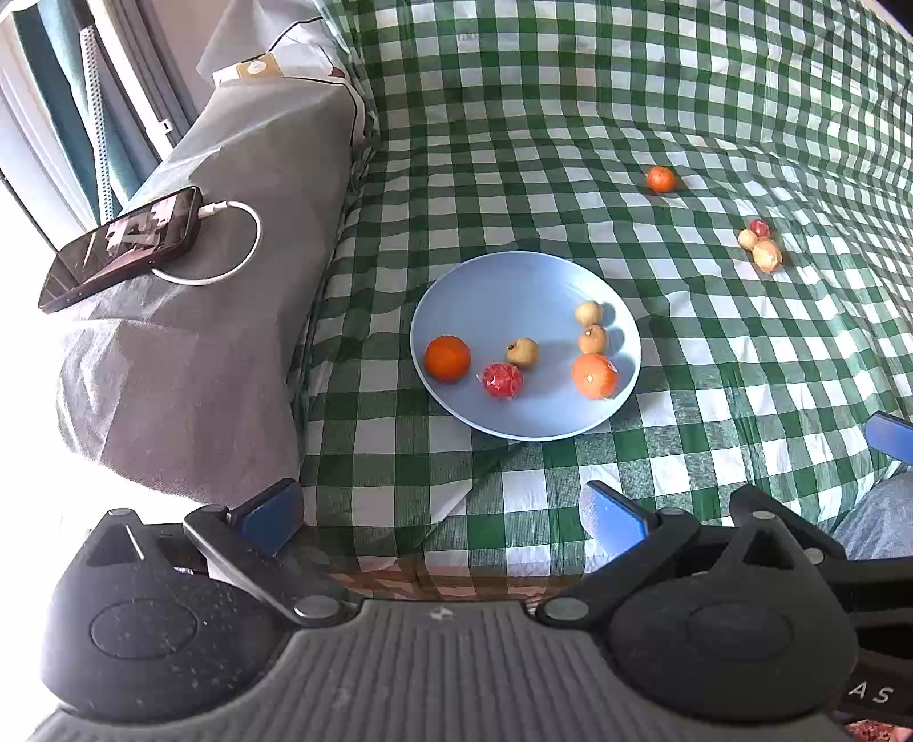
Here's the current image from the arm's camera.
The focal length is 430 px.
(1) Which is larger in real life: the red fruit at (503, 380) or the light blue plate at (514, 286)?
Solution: light blue plate
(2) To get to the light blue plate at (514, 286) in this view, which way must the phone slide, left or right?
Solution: right
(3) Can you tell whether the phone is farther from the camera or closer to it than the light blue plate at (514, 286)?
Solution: closer
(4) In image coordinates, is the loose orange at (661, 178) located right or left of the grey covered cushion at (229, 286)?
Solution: right
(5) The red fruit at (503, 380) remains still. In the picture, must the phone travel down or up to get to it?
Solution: down
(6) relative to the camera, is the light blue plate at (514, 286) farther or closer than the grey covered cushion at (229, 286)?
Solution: farther
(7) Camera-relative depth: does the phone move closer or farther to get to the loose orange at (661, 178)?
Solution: farther
